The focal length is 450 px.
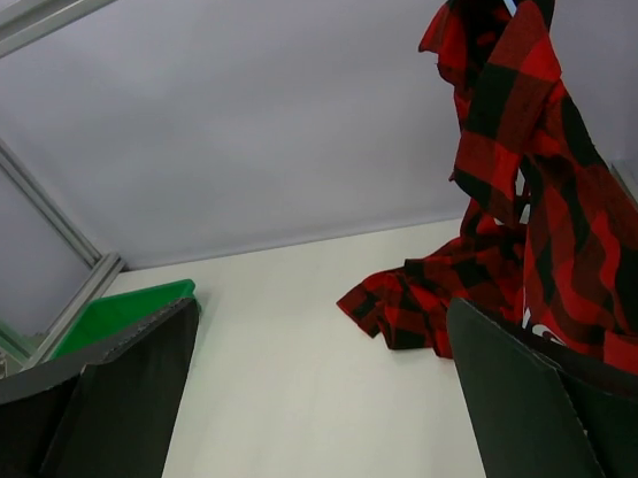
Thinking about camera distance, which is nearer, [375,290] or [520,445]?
[520,445]

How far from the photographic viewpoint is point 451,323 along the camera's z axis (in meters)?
0.148

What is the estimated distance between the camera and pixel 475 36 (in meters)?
0.349

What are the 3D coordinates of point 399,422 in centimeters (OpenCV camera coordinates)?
(9.3, 21.1, 51.2)

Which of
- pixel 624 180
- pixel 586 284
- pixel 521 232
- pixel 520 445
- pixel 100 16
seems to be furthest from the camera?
pixel 100 16

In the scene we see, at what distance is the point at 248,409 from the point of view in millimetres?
606

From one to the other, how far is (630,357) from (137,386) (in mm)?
205

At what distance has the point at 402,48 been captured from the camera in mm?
625

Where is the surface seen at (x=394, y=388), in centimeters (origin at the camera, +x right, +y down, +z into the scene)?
(9.3, 18.5, 54.8)

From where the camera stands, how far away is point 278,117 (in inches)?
28.97

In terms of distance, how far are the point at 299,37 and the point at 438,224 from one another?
0.369 metres

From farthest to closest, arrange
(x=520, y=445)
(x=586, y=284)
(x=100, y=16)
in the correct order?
1. (x=100, y=16)
2. (x=586, y=284)
3. (x=520, y=445)

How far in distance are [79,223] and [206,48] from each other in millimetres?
558

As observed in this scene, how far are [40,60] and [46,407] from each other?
2.862 feet

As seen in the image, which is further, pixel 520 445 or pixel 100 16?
pixel 100 16

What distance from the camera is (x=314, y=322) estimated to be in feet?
2.270

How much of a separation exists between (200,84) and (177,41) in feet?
0.228

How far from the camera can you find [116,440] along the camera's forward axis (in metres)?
0.094

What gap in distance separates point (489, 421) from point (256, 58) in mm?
663

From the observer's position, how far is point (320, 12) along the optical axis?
61.7cm

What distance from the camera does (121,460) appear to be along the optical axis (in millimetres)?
96

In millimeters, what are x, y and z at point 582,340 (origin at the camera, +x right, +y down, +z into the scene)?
(164, 63, 274)

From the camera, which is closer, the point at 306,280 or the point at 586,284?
the point at 586,284
